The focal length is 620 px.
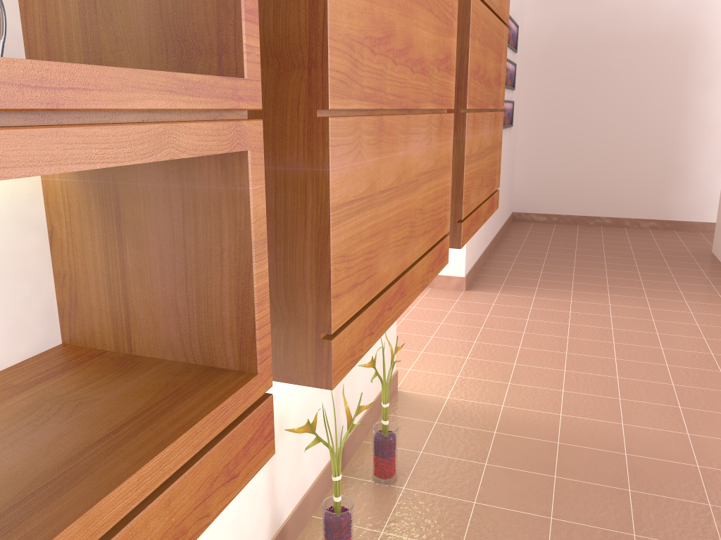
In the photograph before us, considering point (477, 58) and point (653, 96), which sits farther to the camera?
point (653, 96)

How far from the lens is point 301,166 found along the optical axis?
0.92 meters

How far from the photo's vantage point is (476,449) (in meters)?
2.33

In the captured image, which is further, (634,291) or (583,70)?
(583,70)

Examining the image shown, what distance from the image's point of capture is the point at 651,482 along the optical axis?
213 cm

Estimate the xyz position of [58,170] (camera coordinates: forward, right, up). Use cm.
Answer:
(44, -21, 7)

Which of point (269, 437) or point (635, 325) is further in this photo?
point (635, 325)

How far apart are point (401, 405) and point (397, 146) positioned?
1679 mm

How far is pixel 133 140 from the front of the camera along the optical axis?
20.0 inches

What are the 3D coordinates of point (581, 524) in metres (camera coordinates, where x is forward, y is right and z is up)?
(1.92, 0.68, -0.78)

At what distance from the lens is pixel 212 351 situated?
0.77m

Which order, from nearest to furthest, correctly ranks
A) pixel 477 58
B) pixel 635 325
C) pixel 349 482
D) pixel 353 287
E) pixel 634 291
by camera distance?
1. pixel 353 287
2. pixel 477 58
3. pixel 349 482
4. pixel 635 325
5. pixel 634 291

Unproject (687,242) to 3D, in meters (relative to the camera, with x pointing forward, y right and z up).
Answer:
(5.93, 3.11, 0.26)

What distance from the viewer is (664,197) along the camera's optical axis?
21.4ft

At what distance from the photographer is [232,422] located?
0.72 m

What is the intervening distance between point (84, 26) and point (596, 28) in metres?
6.64

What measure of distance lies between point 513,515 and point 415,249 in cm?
104

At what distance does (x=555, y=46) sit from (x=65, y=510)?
6936mm

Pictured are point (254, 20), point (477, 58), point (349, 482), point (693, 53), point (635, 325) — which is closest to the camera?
point (254, 20)

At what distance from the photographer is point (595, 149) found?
21.8 ft

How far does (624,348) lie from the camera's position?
10.9ft

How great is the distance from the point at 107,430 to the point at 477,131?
173cm

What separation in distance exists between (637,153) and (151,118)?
6.80m
